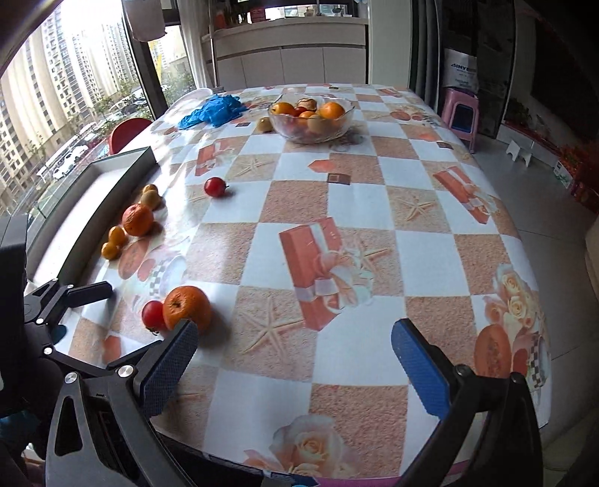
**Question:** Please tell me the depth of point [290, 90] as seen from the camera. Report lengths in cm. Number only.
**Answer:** 49

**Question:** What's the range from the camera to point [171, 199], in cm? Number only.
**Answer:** 25

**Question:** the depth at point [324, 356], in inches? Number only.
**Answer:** 5

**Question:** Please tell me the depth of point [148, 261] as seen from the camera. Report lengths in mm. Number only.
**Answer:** 199

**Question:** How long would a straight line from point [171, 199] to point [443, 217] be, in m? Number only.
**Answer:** 0.31

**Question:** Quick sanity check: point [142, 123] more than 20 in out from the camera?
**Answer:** yep

